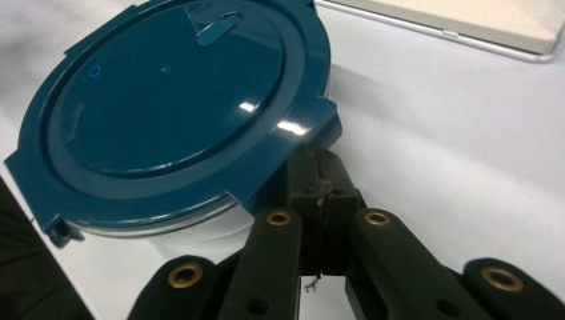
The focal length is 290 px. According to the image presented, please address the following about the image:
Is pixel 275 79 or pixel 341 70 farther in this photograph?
pixel 341 70

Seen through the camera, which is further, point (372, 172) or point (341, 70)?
point (341, 70)

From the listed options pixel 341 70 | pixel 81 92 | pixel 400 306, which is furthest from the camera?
pixel 341 70

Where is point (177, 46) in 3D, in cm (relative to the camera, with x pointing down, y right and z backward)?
(-6.1, -5.5, -15.4)

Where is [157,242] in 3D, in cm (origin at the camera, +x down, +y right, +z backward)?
(4.7, -7.1, -16.6)

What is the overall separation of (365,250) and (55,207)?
0.107 meters

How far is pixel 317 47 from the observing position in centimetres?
12.6

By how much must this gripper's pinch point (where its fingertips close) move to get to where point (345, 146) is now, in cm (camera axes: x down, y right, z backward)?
(-1.5, 3.0, -6.4)

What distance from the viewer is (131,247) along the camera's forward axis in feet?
0.549

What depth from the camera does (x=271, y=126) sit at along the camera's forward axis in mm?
105

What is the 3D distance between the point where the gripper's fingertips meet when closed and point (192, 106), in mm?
54

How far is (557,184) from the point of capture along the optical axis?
0.468ft

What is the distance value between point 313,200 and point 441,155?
0.395 ft

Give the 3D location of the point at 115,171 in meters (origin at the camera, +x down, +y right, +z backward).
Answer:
(0.004, -0.061, -0.106)

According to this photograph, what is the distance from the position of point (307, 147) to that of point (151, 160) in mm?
56

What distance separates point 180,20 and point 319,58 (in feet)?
0.312

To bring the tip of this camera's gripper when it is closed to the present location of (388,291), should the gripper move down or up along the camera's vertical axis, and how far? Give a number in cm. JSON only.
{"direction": "down", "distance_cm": 1.8}

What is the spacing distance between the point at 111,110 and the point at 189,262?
4.14 inches

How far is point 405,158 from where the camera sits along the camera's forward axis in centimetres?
16.5

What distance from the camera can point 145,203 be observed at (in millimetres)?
96

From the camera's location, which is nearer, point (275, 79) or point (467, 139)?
point (275, 79)

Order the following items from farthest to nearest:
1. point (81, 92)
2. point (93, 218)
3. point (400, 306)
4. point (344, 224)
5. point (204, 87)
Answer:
point (81, 92)
point (204, 87)
point (93, 218)
point (344, 224)
point (400, 306)

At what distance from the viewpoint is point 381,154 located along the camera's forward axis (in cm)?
17.0

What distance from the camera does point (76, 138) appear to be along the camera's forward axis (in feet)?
0.422

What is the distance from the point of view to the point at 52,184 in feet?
0.368

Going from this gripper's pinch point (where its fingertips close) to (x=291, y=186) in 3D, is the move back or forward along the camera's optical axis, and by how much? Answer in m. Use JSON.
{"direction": "back", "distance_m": 0.033}
